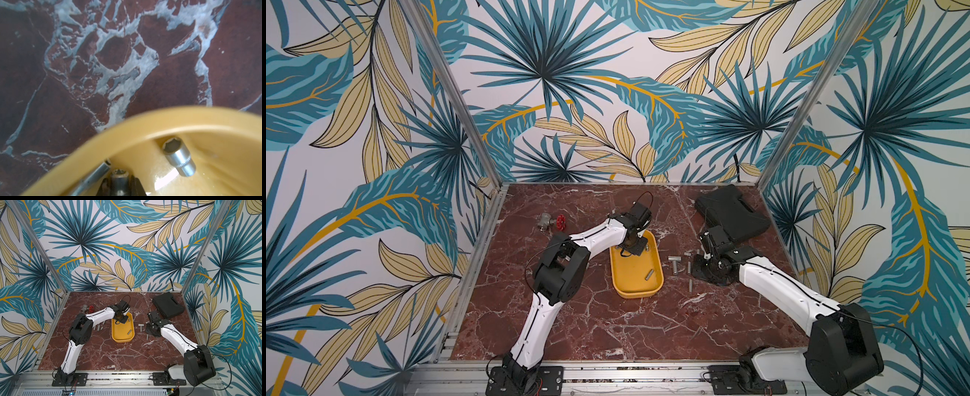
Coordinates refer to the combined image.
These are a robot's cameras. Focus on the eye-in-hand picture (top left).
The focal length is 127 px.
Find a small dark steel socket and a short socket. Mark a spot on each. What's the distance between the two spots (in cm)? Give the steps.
Small dark steel socket: at (119, 195), depth ≈ 8.4 cm
Short socket: at (180, 159), depth ≈ 8.2 cm
Difference in the image plane ≈ 4.5 cm
Depth difference = 8.4 - 8.2 = 0.2 cm
Distance = sqrt(difference in the image plane^2 + depth difference^2) = sqrt(4.5^2 + 0.2^2) = 4.5 cm
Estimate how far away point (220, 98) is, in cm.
9.7
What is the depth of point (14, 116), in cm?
9.7
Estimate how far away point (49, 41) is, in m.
0.093
